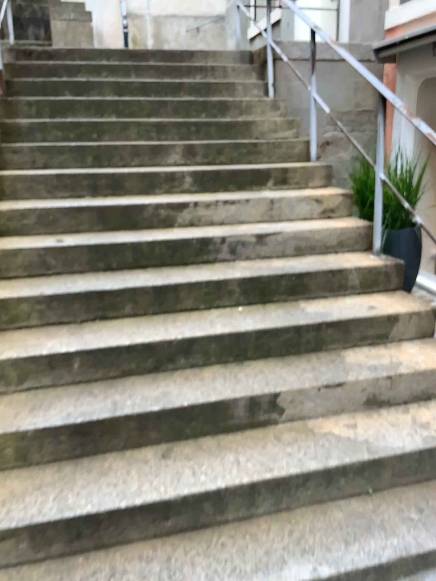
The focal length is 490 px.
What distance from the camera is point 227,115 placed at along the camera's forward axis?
409 centimetres

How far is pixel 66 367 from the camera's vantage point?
2205 mm

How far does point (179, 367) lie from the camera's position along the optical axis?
2264 mm

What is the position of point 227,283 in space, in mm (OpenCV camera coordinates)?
(56, -2, 2729)

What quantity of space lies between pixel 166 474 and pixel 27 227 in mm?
1679

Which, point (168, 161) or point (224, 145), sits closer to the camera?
point (168, 161)

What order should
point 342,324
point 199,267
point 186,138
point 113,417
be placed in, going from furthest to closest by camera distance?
point 186,138
point 199,267
point 342,324
point 113,417

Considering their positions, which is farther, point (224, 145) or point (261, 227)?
point (224, 145)

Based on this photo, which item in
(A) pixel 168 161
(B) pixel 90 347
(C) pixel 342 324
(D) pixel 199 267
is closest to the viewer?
(B) pixel 90 347

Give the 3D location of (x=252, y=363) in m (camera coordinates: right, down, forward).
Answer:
(0.16, 0.37, 2.29)

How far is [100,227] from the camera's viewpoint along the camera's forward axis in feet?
9.53

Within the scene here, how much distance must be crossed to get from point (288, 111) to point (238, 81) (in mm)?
608

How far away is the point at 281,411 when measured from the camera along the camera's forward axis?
214 centimetres

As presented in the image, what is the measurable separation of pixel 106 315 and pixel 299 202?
162cm

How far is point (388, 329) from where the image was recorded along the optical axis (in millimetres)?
2613

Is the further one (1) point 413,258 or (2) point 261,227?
(1) point 413,258

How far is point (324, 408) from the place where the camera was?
217 cm

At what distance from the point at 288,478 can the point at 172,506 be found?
1.46 feet

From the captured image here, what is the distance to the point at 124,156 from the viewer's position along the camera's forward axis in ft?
11.5

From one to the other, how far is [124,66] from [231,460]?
4025 millimetres

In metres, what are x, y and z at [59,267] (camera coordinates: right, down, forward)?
(-0.84, -0.09, 2.61)

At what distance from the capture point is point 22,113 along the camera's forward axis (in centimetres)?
377

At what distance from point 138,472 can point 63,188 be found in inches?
77.6
